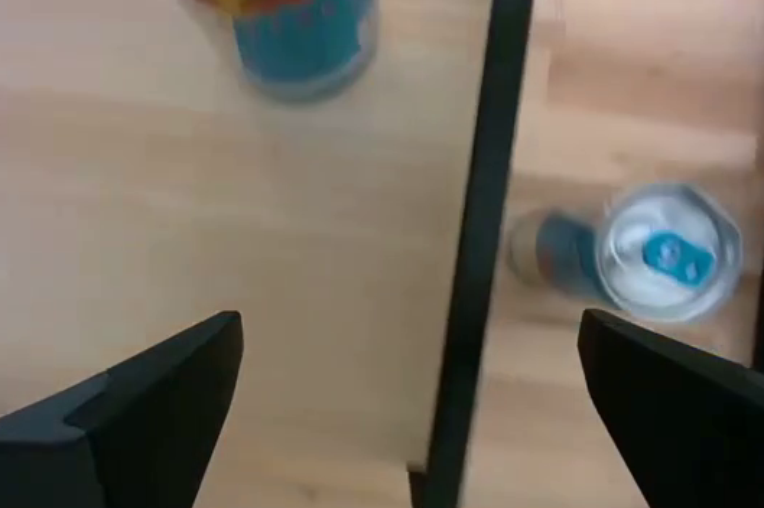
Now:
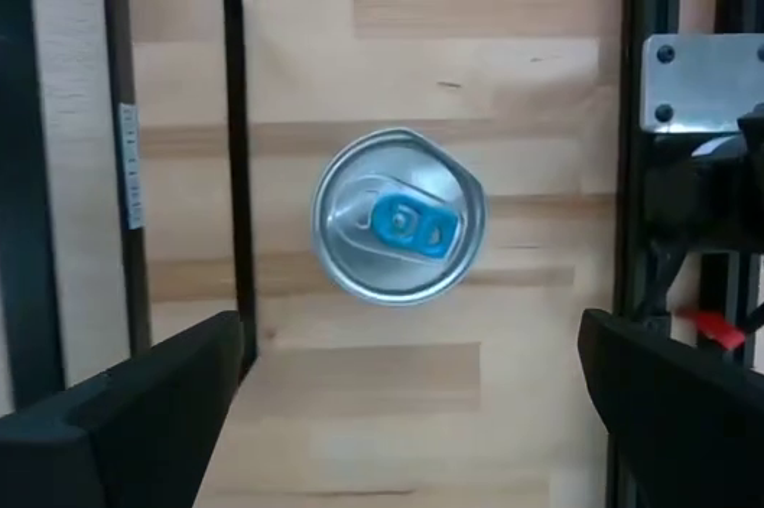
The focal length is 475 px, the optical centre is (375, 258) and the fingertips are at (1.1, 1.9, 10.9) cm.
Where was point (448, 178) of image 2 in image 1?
[708, 225]
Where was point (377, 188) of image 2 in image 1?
[652, 225]
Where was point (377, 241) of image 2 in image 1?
[645, 265]
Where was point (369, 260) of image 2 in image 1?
[633, 279]
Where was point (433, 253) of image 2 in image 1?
[690, 280]
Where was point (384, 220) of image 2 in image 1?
[654, 250]
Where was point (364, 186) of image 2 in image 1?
[642, 222]
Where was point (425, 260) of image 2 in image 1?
[680, 285]
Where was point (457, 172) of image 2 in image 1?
[717, 222]
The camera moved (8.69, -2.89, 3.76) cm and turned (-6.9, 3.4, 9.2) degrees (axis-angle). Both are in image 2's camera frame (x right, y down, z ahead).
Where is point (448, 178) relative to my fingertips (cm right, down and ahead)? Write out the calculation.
Same point in image 1: (708, 225)
Lens distortion: small
Corrected for the turn = (708, 225) rotated by (6.9, -3.4, -9.2) degrees = (661, 119)
Shift in x = 661 - 448 = 213 px
Pixels from centre = 661 - 375 = 286 px
Depth = (focal length * move right - pixels from centre * move ahead) / shift = (475 * 8.69 - 286 * 3.76) / 213 = (4127.75 - 1075.36) / 213 = 3052.39 / 213 = 14.3 cm
Right of the camera = (x - centre x) * depth / focal length = (448 - 375) * 14.3 / 475 = 2.2 cm
Down from the camera = (y - centre y) * depth / focal length = (178 - 258) * 14.3 / 475 = -2.4 cm
From the fingertips = (right, down, depth) - fingertips = (2.2, -2.4, 14.3) - (1.1, 1.9, 10.9) = (1.1, -4.3, 3.4) cm
Is that point where the fingertips would close? no
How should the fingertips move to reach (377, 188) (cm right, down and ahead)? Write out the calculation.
Same point in image 1: (652, 225)
Lens distortion: small
Corrected for the turn = (652, 225) rotated by (6.9, -3.4, -9.2) degrees = (608, 127)
Shift in x = 608 - 377 = 231 px
Pixels from centre = 608 - 375 = 233 px
Depth = (focal length * move right - pixels from centre * move ahead) / shift = (475 * 8.69 - 233 * 3.76) / 231 = (4127.75 - 876.08) / 231 = 3251.67 / 231 = 14.1 cm
Right of the camera = (x - centre x) * depth / focal length = (377 - 375) * 14.1 / 475 = 0.1 cm
Down from the camera = (y - centre y) * depth / focal length = (188 - 258) * 14.1 / 475 = -2.1 cm
From the fingertips = (right, down, depth) - fingertips = (0.1, -2.1, 14.1) - (1.1, 1.9, 10.9) = (-1.0, -4.0, 3.2) cm
Is that point where the fingertips would close? no
